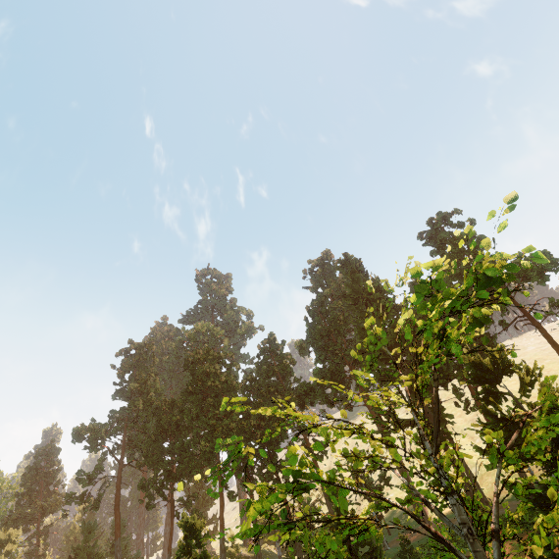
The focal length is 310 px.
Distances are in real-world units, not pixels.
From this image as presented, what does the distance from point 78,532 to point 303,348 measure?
51531 mm

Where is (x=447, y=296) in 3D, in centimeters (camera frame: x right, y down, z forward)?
(397, 43, 765)

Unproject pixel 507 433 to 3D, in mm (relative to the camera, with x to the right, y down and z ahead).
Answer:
(12351, 8452, 17596)

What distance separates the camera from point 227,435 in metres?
37.4

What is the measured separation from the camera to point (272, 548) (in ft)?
166

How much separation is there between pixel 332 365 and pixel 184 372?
37991 millimetres

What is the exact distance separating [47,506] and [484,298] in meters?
63.7

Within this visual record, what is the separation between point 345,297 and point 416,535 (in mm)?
26862

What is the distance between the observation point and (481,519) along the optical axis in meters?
8.96

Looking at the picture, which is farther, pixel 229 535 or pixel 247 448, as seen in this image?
pixel 229 535

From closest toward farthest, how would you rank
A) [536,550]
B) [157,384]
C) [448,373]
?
[536,550] → [448,373] → [157,384]

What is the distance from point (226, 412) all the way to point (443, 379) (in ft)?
86.0

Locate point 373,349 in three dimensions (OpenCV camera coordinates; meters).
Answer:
(3.79, 2.90, 12.99)

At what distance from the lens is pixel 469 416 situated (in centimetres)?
5978

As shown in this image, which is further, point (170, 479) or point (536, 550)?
point (170, 479)

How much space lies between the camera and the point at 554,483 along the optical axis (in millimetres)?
9638

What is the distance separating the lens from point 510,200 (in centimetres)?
577

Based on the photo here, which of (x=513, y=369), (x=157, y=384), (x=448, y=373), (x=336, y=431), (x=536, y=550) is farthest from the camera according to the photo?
(x=157, y=384)

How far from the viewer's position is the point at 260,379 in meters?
45.5

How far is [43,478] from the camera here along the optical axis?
4878 cm

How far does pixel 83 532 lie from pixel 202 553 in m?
36.2

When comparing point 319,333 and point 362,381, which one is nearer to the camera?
point 362,381

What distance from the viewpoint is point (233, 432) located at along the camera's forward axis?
123ft
